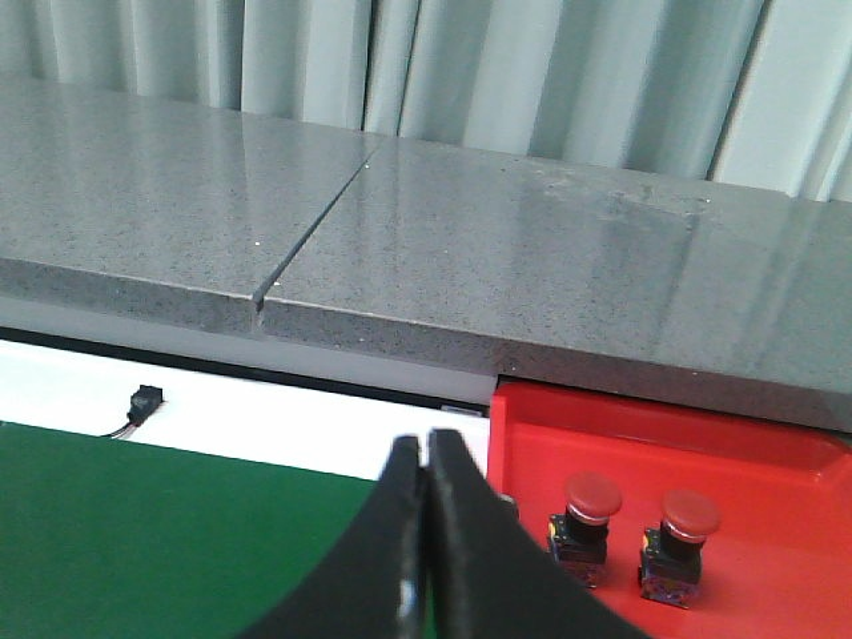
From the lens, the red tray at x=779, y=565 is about 493mm away.
